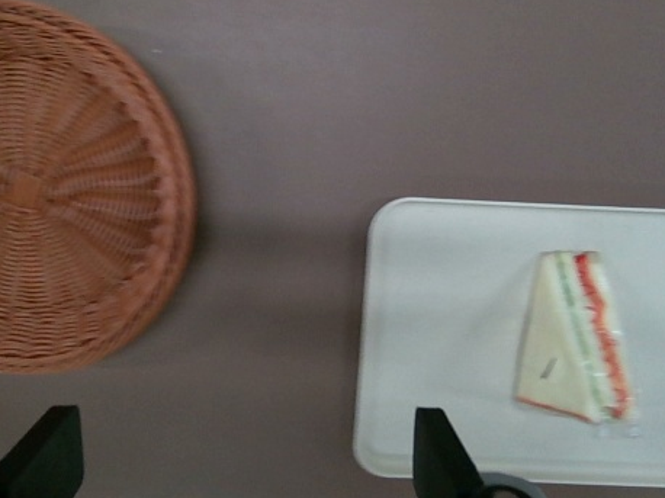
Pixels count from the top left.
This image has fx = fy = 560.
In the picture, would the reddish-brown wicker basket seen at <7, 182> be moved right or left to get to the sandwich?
Right
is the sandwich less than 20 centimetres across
Yes
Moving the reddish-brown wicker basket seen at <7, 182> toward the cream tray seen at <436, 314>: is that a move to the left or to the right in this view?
Right
